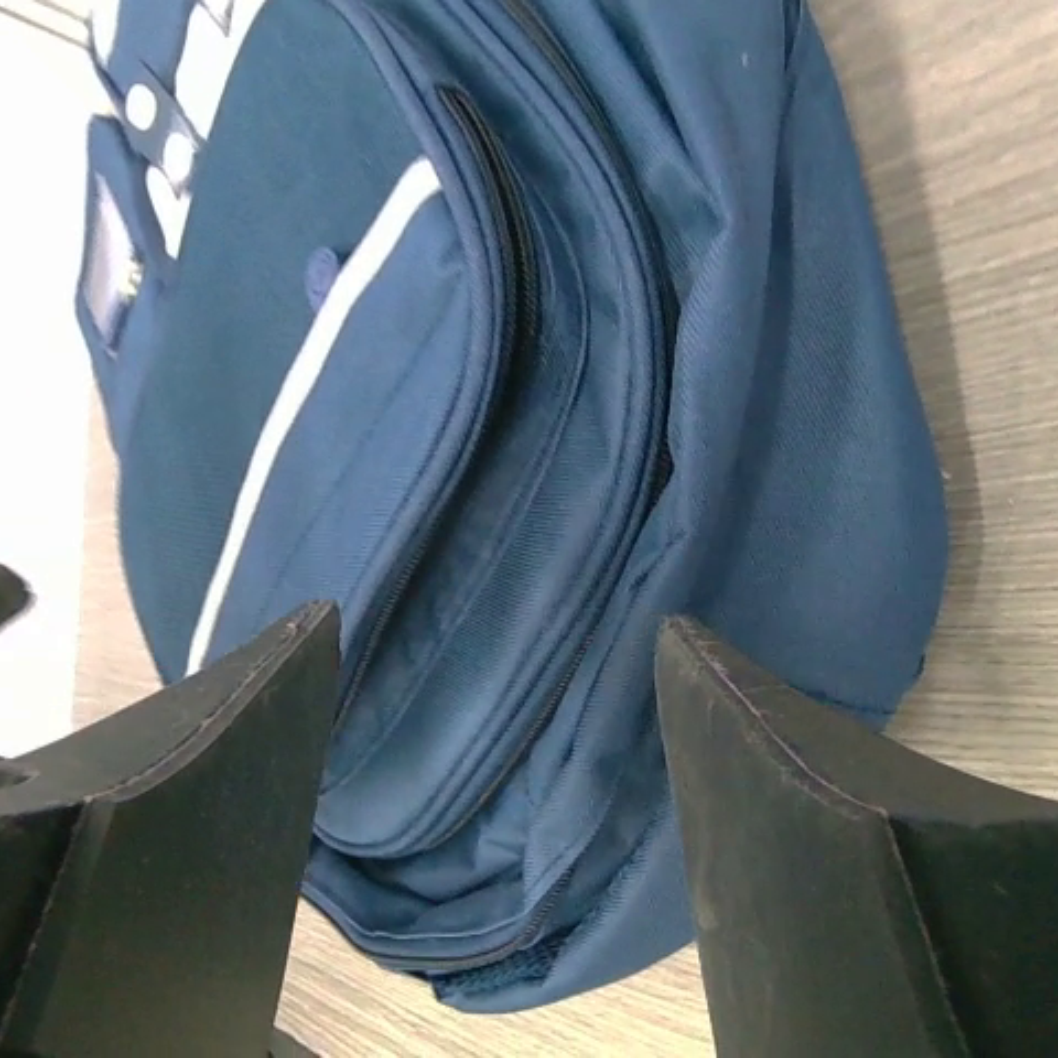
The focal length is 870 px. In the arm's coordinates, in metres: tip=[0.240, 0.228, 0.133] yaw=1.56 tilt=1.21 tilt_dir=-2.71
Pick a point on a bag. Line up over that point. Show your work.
Bag: at (530, 441)
Where the gripper would land: (836, 640)
Error right in the picture ≈ -0.023 m
Error up in the picture ≈ 0.043 m
Picture right, in the arm's axes = (cos(yaw), sin(yaw)) = (cos(1.56), sin(1.56)) = (0.011, 1.000)
Picture up, in the arm's axes = (-sin(yaw), cos(yaw)) = (-1.000, 0.011)
Move = error right × picture right + error up × picture up = -0.023 × (0.011, 1.000) + 0.043 × (-1.000, 0.011) = (-0.043, -0.023) m
New position = tip + move = (0.240, 0.228) + (-0.043, -0.023) = (0.197, 0.205) m
Distance to move = √((-0.043)² + (-0.023)²) = 0.049 m
Lined up already (within 0.02 m)? 0.049 ≥ 0.02, so no
